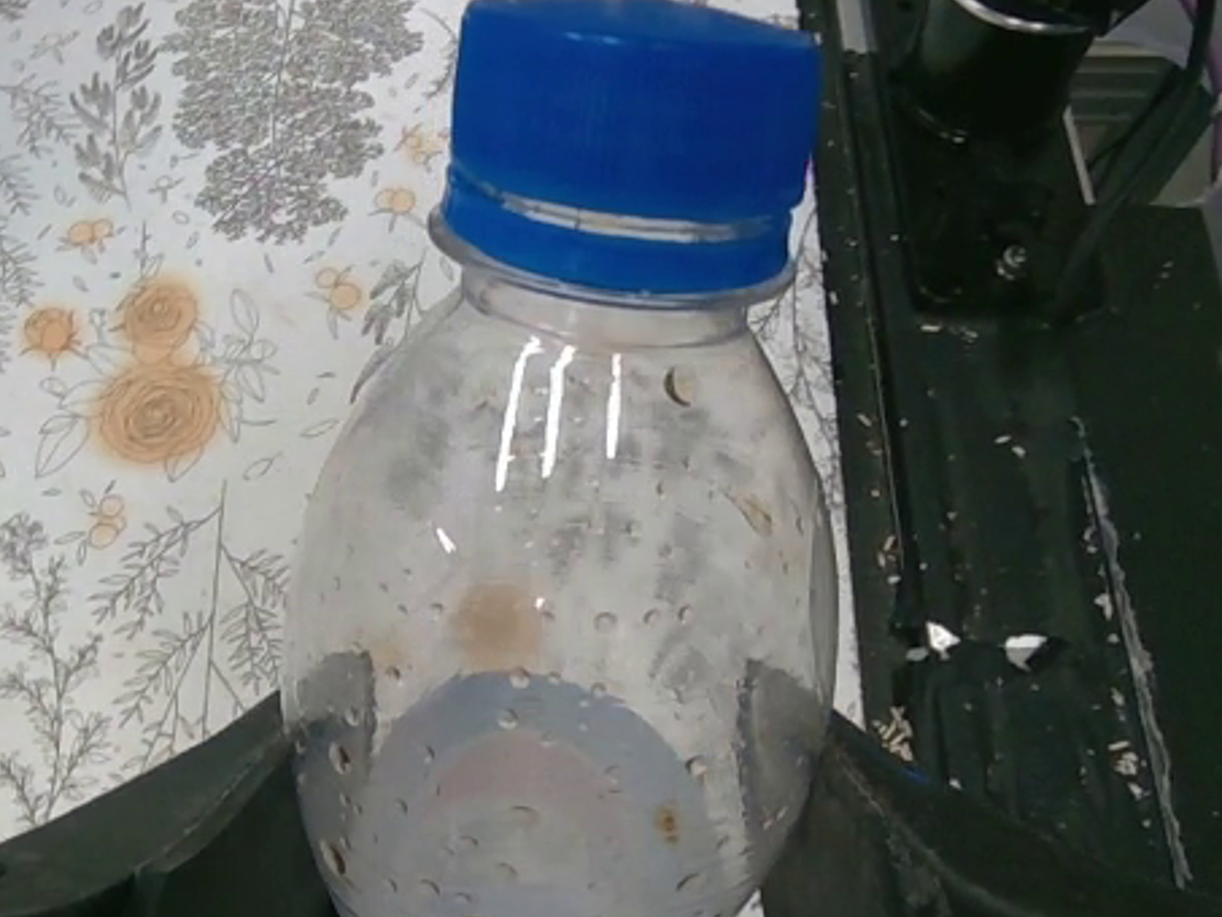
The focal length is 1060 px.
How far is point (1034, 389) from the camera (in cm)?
37.2
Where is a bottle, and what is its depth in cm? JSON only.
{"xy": [562, 675], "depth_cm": 9.3}
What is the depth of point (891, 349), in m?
0.380
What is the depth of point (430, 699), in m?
0.095
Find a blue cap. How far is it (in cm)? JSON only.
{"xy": [651, 114], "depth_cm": 7.6}
